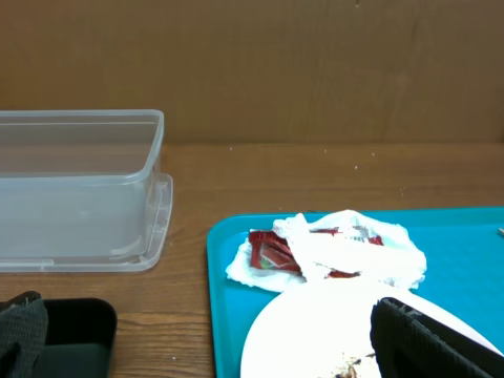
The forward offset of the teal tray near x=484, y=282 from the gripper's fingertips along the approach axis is 180 mm.
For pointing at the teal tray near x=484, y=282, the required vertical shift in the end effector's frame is down.
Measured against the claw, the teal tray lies right.
